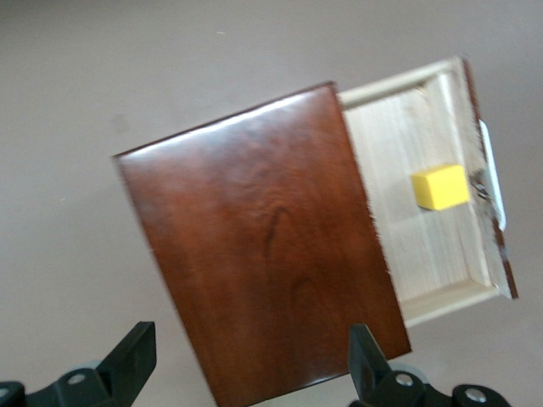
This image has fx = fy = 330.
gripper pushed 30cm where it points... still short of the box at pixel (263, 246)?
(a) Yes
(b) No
(b)
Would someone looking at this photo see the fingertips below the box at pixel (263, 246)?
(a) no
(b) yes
(b)
